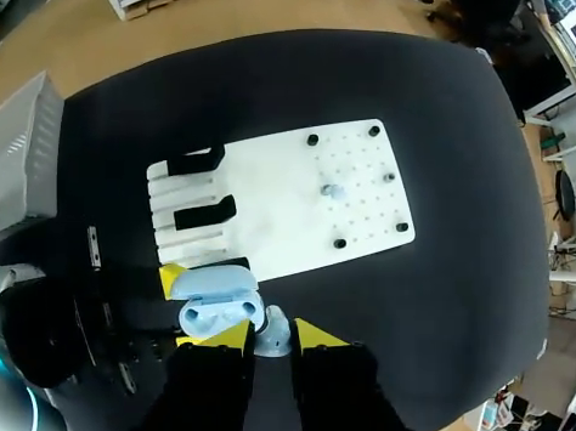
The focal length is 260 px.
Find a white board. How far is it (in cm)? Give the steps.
Location: (287, 226)
Endpoints: (261, 137), (293, 273)
Span in the image = sqrt((293 - 261)**2 + (273 - 137)**2) = 140 px
Actual span ~ 15.8 cm
Depth = focal length * actual span / span in the image = 260 * 15.8 / 140 = 29.3 cm
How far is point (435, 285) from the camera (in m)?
0.285
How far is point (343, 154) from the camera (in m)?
0.287
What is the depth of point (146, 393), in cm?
25.5
